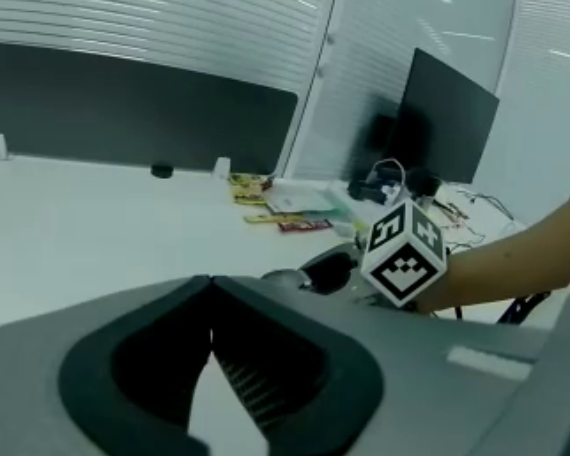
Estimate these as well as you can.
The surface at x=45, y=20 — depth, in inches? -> Approximately 11 in.
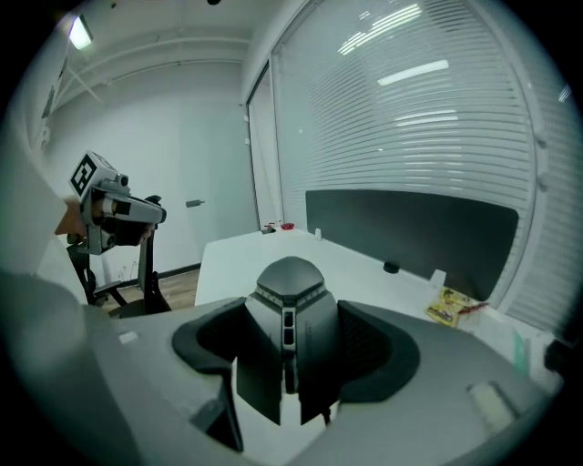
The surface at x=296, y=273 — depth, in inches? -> Approximately 4 in.
